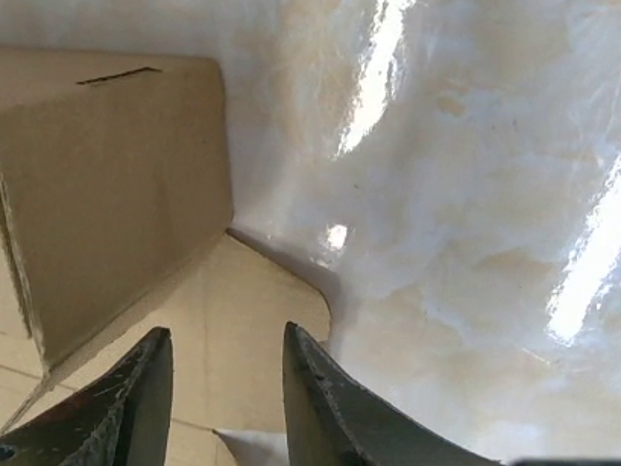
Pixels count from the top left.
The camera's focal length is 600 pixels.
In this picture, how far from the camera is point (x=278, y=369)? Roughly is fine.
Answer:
Approx. 21 centimeters.
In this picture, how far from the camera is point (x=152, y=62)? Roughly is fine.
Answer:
Approx. 16 centimeters.
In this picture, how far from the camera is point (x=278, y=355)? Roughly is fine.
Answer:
Approx. 21 centimeters.
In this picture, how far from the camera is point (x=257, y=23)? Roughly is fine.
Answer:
Approx. 17 centimeters.
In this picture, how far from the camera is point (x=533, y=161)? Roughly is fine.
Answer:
Approx. 16 centimeters.
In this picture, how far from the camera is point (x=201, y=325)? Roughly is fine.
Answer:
Approx. 21 centimeters.
